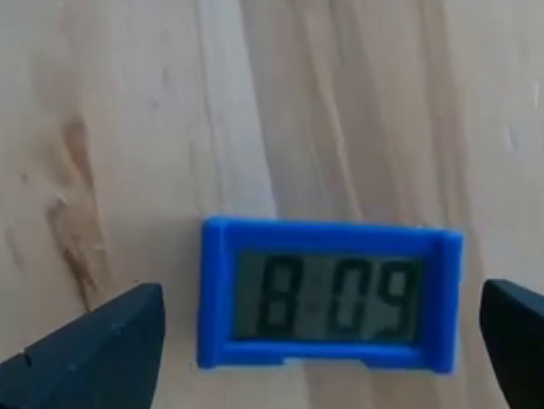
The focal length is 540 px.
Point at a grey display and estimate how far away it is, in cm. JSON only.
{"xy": [329, 296], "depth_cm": 13.0}
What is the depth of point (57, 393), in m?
0.064
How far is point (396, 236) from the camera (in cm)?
13.2
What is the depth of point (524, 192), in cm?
15.0
